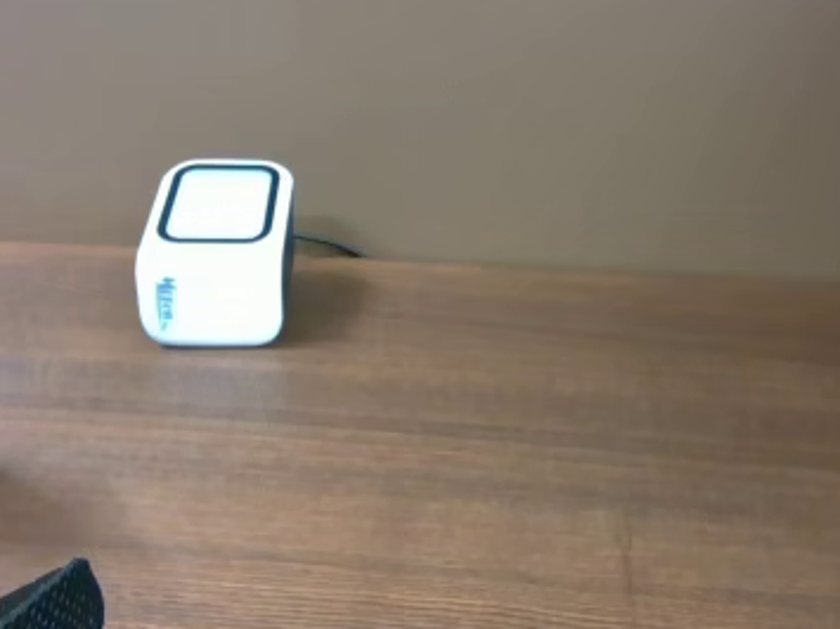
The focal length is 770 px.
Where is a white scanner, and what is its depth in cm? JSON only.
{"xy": [214, 247], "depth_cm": 48.0}
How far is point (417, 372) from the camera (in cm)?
48.0
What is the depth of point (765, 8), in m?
0.54
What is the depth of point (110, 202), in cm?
62.2
